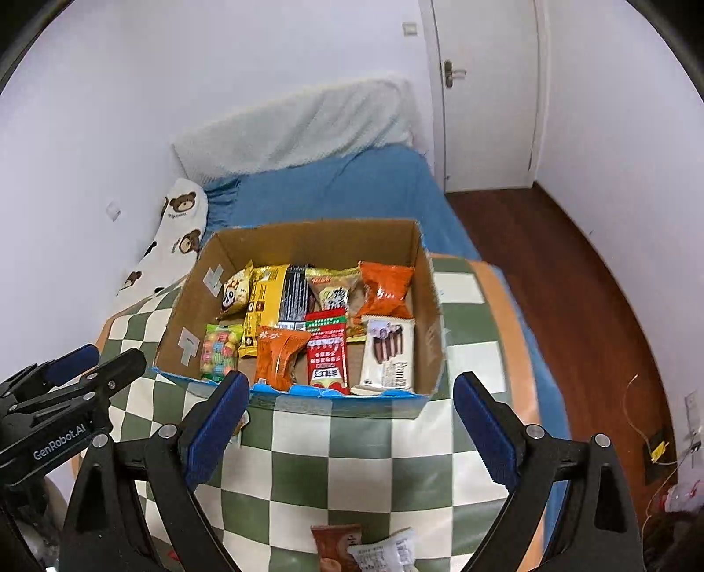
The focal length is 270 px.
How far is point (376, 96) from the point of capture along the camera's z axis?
3.959 ft

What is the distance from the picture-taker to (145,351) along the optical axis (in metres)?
0.341

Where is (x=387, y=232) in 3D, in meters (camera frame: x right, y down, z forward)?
(0.051, -0.097, 0.411)

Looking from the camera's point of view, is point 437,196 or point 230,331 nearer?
point 230,331

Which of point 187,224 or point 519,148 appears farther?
point 519,148

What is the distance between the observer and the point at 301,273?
0.442 m

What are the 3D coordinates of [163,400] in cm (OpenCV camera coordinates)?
(-27.7, 15.2, 30.0)

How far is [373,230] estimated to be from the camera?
0.410m

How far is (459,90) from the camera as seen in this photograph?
1.309 metres

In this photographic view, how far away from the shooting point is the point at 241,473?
30.2 cm

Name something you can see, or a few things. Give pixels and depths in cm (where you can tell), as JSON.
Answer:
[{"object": "white wrapper", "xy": [387, 552]}, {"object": "door", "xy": [484, 88], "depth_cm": 129.0}, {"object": "brown packet", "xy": [339, 548]}]

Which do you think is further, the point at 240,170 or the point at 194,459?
the point at 240,170

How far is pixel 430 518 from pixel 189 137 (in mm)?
1960

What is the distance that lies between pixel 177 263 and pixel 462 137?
6.302ft

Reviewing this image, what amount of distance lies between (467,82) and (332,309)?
183.8cm

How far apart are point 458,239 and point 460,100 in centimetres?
133.1

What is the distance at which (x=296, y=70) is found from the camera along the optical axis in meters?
1.101

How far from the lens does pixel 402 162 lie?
1.226 metres
